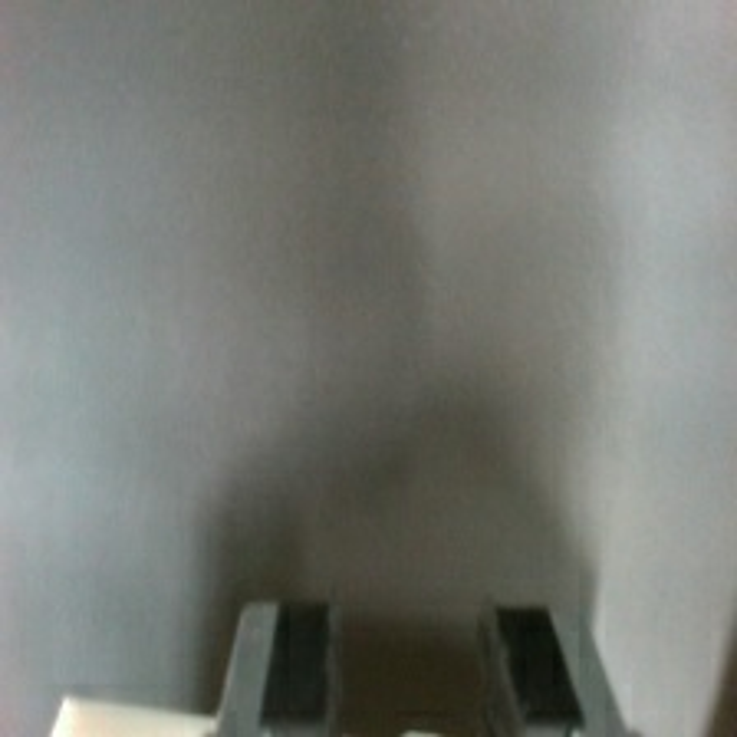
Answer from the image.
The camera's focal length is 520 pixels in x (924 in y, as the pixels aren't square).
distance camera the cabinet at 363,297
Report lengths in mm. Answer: 106 mm.
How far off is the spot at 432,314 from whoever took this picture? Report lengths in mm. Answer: 107 mm.
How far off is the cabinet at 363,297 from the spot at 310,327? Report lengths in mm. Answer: 11 mm.
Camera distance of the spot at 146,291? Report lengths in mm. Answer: 104 mm.
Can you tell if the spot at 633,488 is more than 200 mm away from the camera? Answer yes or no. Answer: No.
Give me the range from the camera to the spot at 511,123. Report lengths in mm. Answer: 100 mm.
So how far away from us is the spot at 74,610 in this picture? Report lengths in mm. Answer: 118 mm.
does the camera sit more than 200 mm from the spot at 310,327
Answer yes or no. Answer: No.
